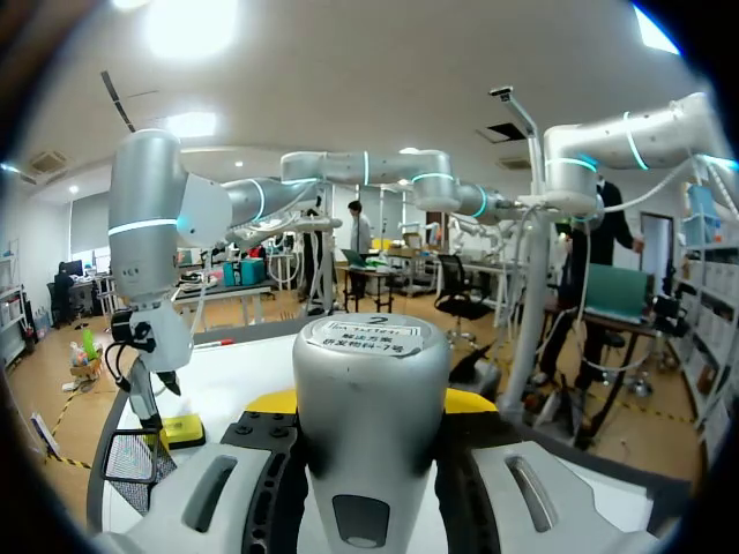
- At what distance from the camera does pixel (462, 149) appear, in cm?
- Approximately 335.7 centimetres
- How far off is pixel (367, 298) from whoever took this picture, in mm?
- Approximately 4049 millimetres
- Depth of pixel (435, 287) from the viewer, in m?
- Approximately 4.633 metres
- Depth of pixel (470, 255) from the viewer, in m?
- Approximately 3.822 metres
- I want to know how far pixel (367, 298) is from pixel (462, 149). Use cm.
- Approximately 295.9 centimetres
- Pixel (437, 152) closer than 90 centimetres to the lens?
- Yes
